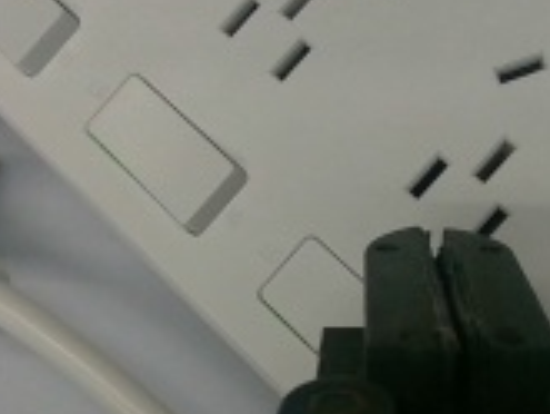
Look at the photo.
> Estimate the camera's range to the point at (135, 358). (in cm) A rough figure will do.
15 cm
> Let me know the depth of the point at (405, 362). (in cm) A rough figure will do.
7 cm
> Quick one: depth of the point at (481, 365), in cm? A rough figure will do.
7 cm
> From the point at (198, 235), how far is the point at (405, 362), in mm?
59 mm
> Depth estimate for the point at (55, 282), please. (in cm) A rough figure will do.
16 cm
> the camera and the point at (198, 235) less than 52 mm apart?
No
